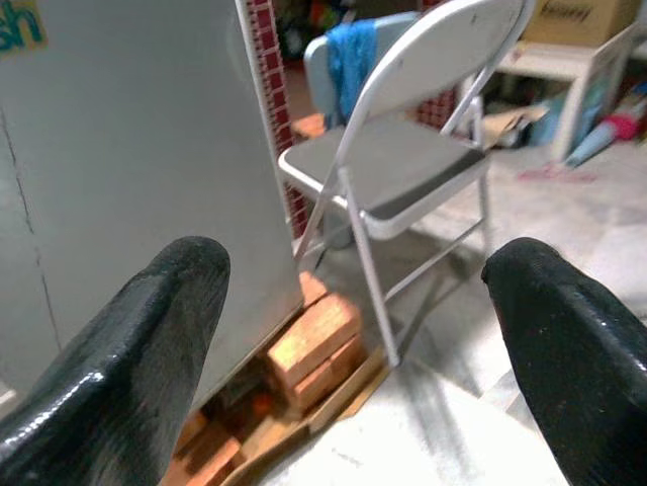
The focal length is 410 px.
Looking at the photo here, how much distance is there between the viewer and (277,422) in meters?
0.88

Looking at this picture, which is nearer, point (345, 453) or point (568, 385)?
point (568, 385)

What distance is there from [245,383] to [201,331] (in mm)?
944

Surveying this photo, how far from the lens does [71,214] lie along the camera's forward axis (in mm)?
446

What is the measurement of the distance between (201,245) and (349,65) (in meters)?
0.95

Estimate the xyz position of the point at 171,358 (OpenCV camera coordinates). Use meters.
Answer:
(-0.026, 0.021, 0.070)

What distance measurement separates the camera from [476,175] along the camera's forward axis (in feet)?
2.94

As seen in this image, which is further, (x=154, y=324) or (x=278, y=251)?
(x=278, y=251)

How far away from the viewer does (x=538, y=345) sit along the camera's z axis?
80mm

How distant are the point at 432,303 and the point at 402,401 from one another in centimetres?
29.1

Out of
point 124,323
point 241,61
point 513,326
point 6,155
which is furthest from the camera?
point 241,61

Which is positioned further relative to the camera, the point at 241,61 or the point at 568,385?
the point at 241,61

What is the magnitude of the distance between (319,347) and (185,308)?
76.6cm

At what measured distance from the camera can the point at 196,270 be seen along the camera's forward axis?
0.08m

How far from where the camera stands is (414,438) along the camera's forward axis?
0.82 m

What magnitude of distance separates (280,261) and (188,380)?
2.253 feet

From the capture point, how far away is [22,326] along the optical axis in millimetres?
447

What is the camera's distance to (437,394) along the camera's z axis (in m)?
0.89

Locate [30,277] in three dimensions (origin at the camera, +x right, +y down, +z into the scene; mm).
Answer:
(-314, 41, 437)

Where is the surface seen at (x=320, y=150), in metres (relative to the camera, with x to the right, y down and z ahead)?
(-0.002, -0.208, 0.954)

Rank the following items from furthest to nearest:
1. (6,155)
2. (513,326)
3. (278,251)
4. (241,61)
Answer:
(278,251) > (241,61) > (6,155) > (513,326)

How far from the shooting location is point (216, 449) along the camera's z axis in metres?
0.80

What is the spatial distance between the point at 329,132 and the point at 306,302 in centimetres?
42.9
